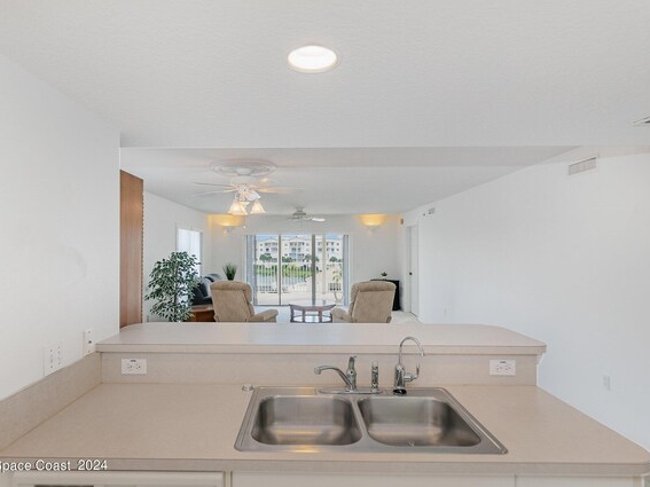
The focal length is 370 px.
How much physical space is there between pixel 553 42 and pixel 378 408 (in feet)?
5.30

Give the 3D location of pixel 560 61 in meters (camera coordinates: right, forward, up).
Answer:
(0.86, 1.37, 0.67)

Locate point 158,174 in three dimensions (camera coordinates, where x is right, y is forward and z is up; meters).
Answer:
(-1.98, 4.29, 0.81)

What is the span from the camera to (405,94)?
5.44 feet

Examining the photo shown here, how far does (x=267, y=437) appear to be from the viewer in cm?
167

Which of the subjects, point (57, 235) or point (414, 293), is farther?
point (414, 293)

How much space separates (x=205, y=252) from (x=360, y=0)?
8694 mm

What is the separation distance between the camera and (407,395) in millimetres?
1753

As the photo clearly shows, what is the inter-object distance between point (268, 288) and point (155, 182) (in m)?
5.43

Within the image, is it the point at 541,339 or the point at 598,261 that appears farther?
the point at 541,339

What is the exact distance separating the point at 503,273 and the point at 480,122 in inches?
118

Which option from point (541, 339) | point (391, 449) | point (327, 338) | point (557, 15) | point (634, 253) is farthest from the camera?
point (541, 339)

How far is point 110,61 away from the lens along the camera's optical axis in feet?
4.30

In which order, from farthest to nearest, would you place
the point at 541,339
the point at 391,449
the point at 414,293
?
the point at 414,293 → the point at 541,339 → the point at 391,449

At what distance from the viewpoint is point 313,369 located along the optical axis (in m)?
1.85

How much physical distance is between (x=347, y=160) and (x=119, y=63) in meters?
2.25

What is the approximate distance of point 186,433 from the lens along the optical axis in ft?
4.43

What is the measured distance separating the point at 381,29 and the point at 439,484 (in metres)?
1.50

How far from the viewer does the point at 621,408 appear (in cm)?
285

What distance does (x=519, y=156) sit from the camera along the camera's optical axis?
133 inches

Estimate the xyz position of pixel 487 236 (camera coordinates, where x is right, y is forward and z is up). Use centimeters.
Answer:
(216, 494, 9)

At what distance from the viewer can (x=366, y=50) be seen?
4.19ft

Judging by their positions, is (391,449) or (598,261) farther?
(598,261)
